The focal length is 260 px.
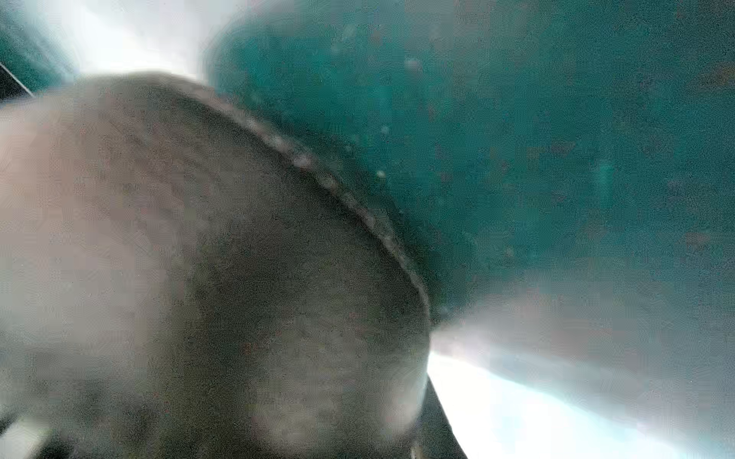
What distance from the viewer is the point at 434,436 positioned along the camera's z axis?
63 mm

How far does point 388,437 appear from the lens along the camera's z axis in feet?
0.203

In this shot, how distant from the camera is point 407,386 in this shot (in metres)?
0.070

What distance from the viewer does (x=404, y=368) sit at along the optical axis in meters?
0.069

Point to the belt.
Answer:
(238, 279)

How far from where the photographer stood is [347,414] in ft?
0.194

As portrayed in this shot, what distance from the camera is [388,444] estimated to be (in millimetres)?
61

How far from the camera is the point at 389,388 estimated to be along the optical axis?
2.58 inches
